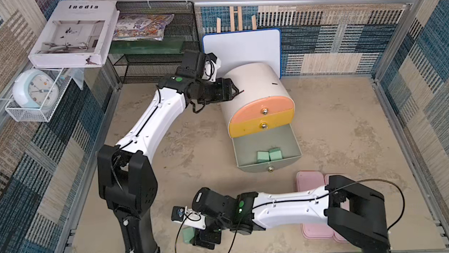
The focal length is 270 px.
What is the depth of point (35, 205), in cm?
77.2
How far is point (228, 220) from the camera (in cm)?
63.2
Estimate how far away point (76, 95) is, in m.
0.97
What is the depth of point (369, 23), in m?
1.07
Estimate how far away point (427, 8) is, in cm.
94.3
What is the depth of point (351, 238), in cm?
47.4
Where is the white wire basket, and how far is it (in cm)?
(37, 93), 66.6 cm
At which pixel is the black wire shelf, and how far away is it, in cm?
(151, 40), 82.9 cm
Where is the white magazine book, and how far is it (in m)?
(77, 33), 0.764 m
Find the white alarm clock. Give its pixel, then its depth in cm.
(32, 88), 65.8 cm
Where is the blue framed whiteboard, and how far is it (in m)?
(263, 46), 1.069 m
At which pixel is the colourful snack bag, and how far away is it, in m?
(145, 26), 0.855 m
